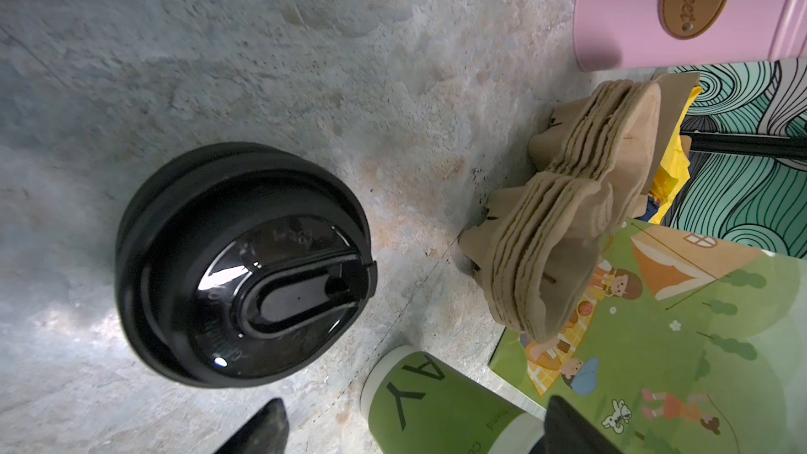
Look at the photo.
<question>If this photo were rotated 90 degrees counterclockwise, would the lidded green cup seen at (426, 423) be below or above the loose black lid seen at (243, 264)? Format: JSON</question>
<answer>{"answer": "above"}</answer>
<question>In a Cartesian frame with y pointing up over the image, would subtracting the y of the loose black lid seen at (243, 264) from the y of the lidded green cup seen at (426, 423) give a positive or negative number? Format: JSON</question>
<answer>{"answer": "negative"}</answer>
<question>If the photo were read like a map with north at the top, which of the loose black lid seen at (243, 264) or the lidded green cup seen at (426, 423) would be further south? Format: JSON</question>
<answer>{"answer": "the lidded green cup"}</answer>
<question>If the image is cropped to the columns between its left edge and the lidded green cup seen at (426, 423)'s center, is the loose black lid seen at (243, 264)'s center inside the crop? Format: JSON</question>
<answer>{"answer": "yes"}</answer>
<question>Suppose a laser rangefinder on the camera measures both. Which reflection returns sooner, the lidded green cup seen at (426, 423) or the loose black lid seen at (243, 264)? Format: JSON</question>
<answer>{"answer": "the loose black lid"}</answer>
